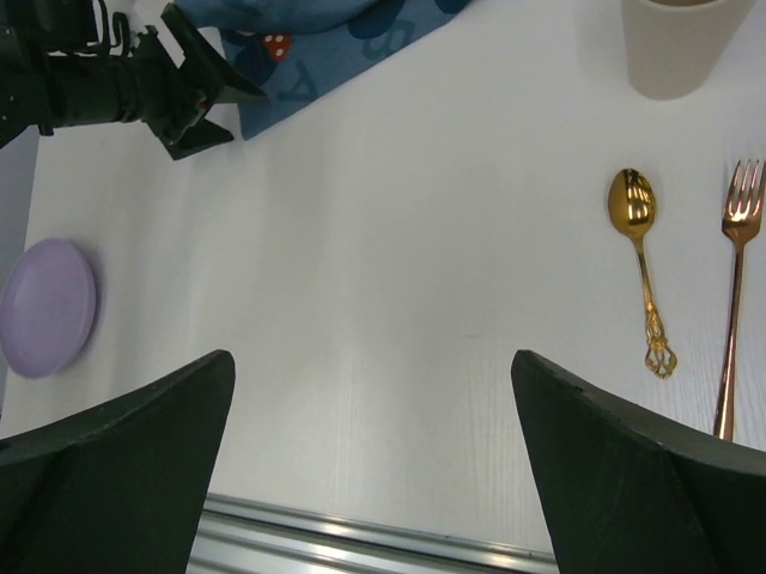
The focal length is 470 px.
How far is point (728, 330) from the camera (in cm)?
34.1
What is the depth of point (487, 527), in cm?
39.0
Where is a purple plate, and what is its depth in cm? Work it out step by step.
Location: (49, 298)
Opposite edges: (48, 239), (48, 374)
Span in the image = 374 − 239 = 135 px
True span ≈ 20.2 cm
Distance = focal length × true span ÷ span in the image = 470 × 20.2 ÷ 135 = 70.3 cm
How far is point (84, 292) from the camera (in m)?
0.65
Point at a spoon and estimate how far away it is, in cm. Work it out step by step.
Location: (631, 196)
Opposite edges: (626, 169), (661, 379)
Span in the image = √((661 − 626)² + (379 − 169)²) = 213 px
True span ≈ 16.4 cm
Distance = focal length × true span ÷ span in the image = 470 × 16.4 ÷ 213 = 36.2 cm
